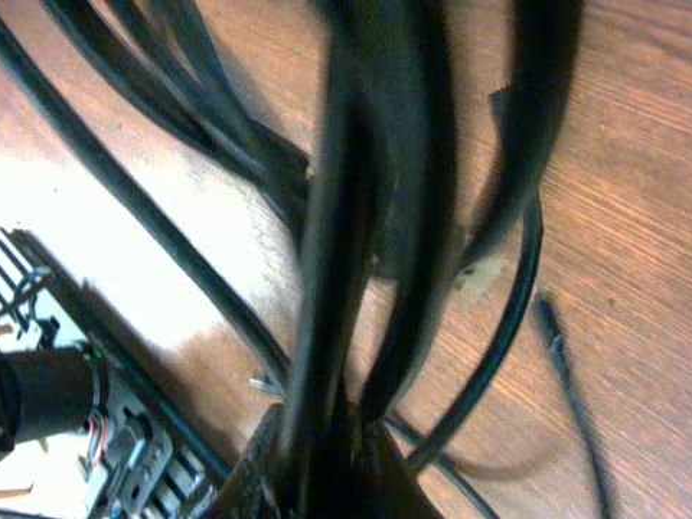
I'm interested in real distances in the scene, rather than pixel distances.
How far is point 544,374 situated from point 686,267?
79mm

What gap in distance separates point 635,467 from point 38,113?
1.814 feet

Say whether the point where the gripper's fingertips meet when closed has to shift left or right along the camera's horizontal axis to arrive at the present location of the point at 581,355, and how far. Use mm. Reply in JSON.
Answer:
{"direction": "right", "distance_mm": 115}

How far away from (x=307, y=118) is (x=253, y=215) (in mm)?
75

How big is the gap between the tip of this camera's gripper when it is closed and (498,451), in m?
0.177

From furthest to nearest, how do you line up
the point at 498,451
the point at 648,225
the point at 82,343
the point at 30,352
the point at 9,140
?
1. the point at 9,140
2. the point at 82,343
3. the point at 30,352
4. the point at 498,451
5. the point at 648,225

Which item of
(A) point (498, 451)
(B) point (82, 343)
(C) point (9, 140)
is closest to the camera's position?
(A) point (498, 451)

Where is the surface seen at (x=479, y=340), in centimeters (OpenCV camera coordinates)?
(7.0, 4.3, 24.8)

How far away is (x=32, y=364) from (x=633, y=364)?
348 millimetres

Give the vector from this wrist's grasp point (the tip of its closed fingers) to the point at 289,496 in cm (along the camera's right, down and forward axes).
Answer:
(-0.5, -0.4, -3.5)

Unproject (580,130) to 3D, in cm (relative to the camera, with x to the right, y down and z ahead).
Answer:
(11.6, -6.4, 23.3)

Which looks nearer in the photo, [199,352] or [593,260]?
[593,260]

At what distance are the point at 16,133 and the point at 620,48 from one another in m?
0.530

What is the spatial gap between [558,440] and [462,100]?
18.3cm

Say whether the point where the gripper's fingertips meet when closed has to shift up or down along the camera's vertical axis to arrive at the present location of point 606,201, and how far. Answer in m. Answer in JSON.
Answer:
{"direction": "up", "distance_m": 0.063}

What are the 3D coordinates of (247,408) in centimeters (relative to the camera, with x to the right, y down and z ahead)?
(-6.6, 10.0, 31.2)

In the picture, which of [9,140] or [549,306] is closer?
[549,306]

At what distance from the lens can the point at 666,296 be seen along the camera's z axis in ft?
0.696

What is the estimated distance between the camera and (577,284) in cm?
22.9

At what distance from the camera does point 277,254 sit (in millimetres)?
309

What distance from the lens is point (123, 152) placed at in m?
0.388

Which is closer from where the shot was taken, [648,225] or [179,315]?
[648,225]

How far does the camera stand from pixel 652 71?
0.221 metres

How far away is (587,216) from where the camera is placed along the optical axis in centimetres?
22.9

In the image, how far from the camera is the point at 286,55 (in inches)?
12.56

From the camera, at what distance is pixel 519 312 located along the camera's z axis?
238mm

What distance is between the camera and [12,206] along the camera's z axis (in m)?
0.461
